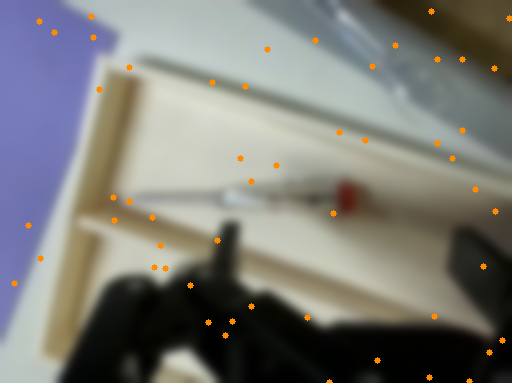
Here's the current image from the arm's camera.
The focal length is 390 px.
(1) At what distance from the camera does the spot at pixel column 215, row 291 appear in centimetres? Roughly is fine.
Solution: 11 centimetres
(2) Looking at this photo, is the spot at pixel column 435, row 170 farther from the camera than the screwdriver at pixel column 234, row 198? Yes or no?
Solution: no
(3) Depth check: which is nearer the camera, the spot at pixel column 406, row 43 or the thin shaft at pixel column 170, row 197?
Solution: the spot at pixel column 406, row 43
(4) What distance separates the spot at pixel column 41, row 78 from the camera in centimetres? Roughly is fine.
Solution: 23 centimetres
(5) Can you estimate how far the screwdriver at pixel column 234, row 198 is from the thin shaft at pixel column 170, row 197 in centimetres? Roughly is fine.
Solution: 4 centimetres
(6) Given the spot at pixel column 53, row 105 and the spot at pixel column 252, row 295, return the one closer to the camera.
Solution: the spot at pixel column 252, row 295
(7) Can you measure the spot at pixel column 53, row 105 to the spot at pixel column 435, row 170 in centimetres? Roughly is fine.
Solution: 21 centimetres
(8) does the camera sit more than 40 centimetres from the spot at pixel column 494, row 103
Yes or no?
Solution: no
